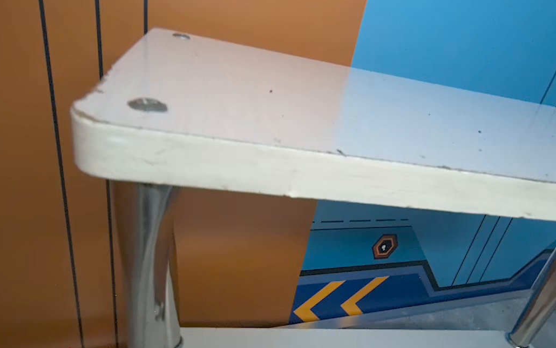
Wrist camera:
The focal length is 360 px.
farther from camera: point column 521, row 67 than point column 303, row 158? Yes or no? yes
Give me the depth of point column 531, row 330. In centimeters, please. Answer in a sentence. In camera coordinates, point column 531, row 330 has a depth of 43 cm.
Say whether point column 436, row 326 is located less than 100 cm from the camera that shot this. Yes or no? yes
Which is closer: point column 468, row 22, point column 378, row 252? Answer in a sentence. Of point column 468, row 22 and point column 378, row 252, nearest the camera position is point column 468, row 22.
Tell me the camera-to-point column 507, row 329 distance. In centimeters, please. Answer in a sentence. From the lens, point column 507, row 329 is about 58 cm away.
